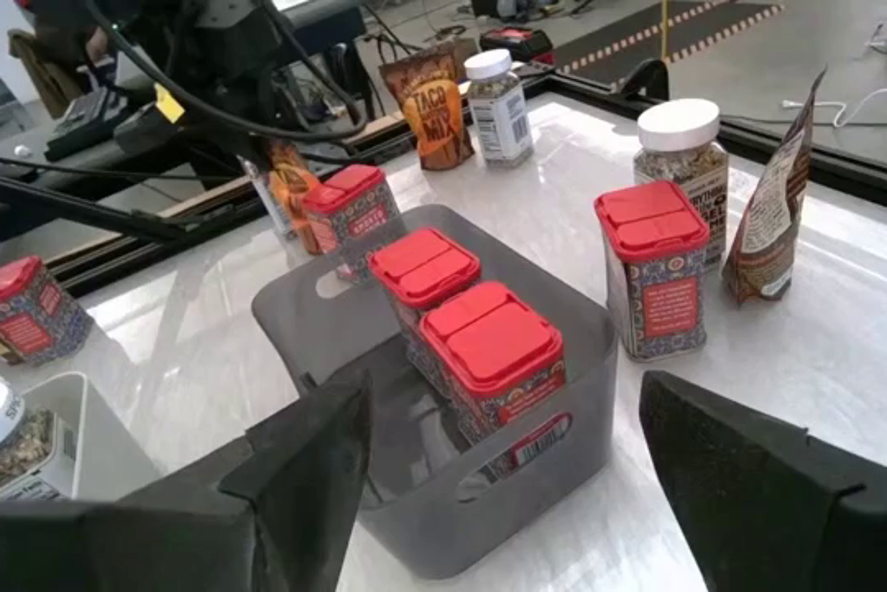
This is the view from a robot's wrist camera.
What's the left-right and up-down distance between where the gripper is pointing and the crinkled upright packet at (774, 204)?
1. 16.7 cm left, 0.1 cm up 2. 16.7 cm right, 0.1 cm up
2
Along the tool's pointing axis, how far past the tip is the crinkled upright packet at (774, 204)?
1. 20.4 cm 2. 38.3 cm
1
